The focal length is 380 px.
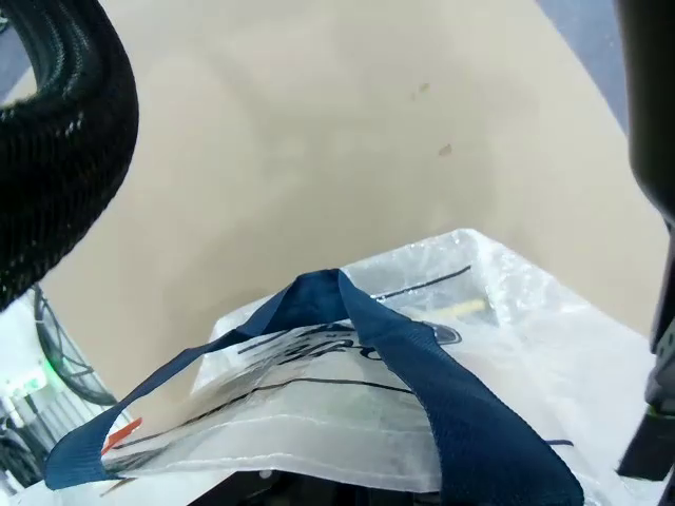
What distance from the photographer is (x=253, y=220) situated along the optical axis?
1.055ft

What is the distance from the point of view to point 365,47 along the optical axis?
28.6 centimetres

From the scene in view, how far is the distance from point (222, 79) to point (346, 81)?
4.18 inches

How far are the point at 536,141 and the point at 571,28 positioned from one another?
136 mm

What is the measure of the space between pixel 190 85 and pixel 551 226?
1.177 ft

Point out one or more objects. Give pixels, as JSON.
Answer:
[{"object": "bag", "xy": [348, 412]}, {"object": "strap", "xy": [411, 369]}]

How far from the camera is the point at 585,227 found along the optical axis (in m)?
0.332

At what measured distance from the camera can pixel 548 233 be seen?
33.3 centimetres

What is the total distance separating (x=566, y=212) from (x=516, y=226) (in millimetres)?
61

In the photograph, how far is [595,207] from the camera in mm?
327

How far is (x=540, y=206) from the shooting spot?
0.326 metres

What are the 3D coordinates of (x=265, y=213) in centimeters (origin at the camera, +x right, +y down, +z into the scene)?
(-6.2, -4.1, 32.1)

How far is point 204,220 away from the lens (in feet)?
1.048

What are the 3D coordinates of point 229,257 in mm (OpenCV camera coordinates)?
(-97, -3, 329)

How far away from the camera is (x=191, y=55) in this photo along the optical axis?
0.921 ft
